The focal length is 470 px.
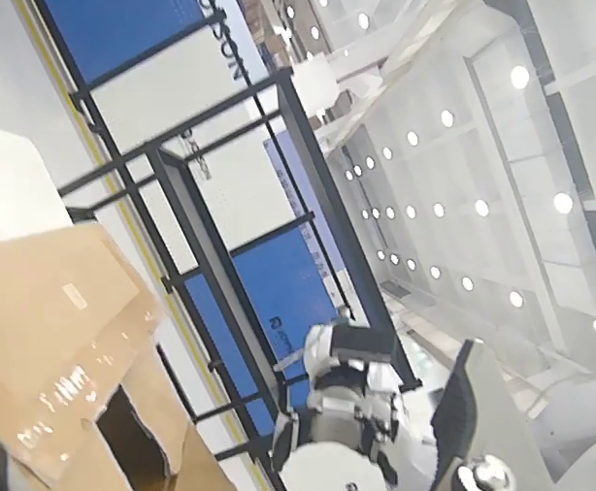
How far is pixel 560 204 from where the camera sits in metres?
5.376

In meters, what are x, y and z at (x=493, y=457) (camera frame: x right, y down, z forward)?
(0.039, 0.041, 0.090)

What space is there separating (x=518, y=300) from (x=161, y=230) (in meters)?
4.721

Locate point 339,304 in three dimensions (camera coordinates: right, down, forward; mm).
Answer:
(296, 424, 3398)

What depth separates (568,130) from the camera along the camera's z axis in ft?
17.391

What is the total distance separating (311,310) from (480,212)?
3.748 meters

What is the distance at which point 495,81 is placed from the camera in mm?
5780

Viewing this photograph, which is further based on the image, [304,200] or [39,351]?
[304,200]

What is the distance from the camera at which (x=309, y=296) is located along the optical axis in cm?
330.6

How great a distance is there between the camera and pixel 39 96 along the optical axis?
2606mm

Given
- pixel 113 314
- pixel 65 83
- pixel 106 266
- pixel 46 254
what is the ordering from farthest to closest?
pixel 65 83 → pixel 106 266 → pixel 113 314 → pixel 46 254

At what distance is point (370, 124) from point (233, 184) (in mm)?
4064

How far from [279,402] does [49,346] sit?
1003 mm

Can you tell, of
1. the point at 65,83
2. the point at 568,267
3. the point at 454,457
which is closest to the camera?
the point at 454,457

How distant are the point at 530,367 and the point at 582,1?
3.888 meters

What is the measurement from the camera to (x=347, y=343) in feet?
1.588

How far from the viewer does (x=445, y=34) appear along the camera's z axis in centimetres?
609.2

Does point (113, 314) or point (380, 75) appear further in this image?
point (380, 75)

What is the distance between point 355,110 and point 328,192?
18.592 feet

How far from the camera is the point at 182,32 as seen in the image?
3.167 meters

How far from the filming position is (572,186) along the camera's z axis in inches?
208.96

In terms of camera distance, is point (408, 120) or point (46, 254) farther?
point (408, 120)

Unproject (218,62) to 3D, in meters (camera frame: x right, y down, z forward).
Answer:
(-0.523, -1.187, 3.204)
